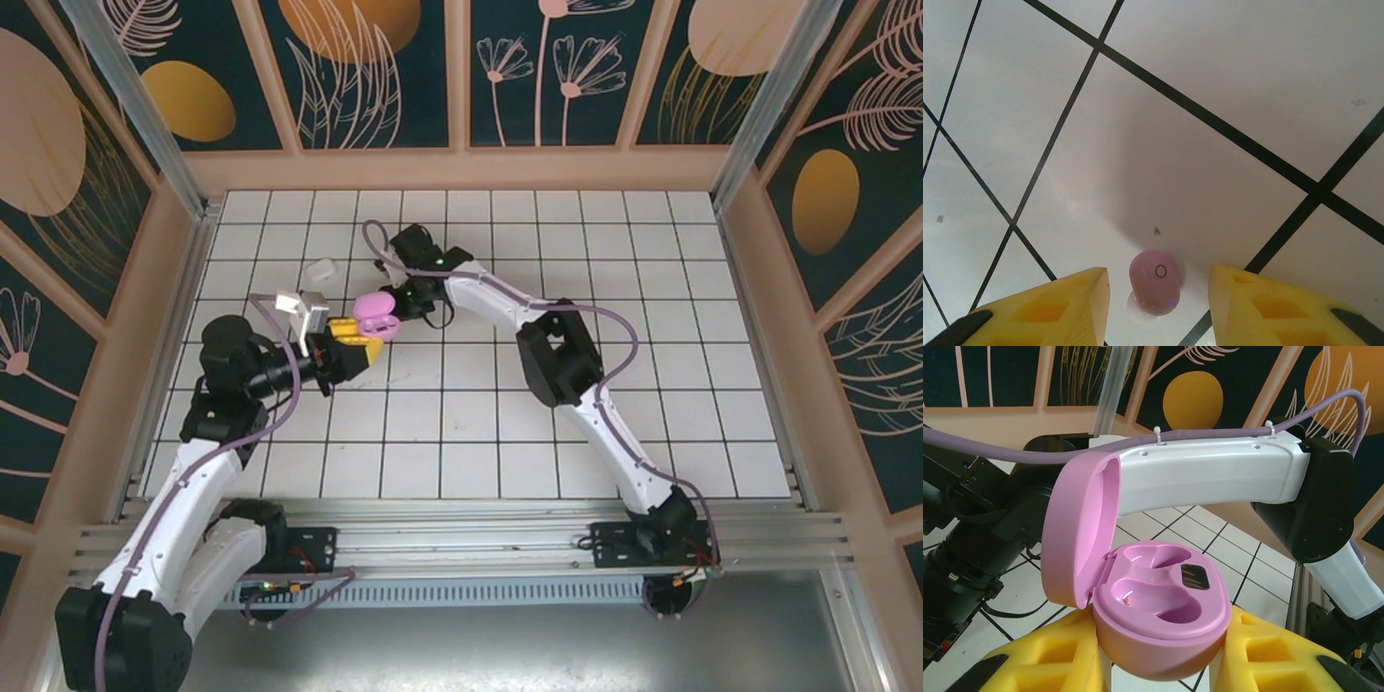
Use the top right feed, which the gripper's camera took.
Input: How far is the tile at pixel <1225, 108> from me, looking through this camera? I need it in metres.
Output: 0.092
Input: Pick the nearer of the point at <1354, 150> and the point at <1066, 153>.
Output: point at <1354, 150>
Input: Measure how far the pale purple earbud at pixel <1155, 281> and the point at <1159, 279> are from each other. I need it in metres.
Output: 0.002
